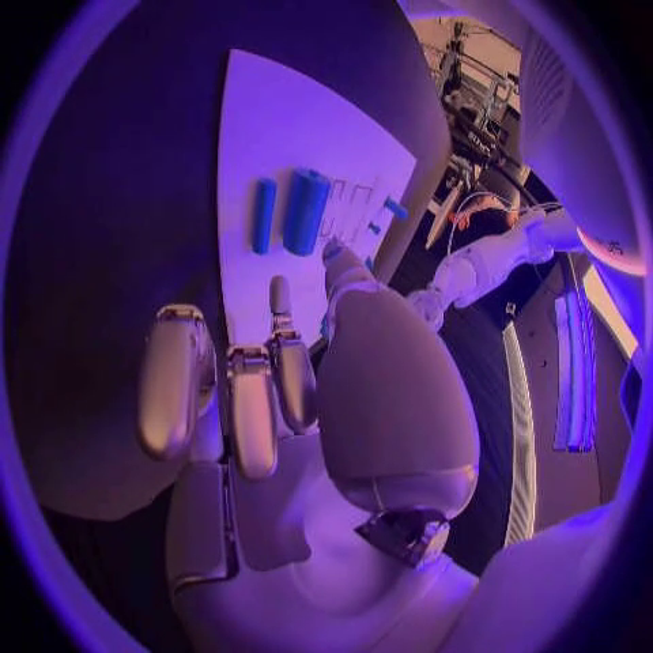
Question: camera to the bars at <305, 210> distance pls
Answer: 136 mm

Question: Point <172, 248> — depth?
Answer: 96 mm

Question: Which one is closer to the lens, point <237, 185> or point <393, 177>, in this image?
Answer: point <237, 185>

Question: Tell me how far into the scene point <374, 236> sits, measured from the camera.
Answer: 345 mm

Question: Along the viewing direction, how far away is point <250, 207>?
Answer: 126 mm

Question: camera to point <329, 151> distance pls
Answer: 146 mm

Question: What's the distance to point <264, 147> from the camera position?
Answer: 103 mm

